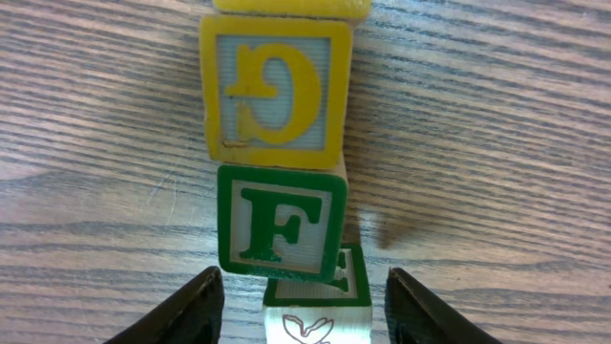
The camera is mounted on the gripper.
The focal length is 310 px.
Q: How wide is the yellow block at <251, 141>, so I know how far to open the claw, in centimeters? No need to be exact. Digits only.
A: 3
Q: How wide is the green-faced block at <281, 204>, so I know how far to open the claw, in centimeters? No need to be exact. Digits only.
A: 3
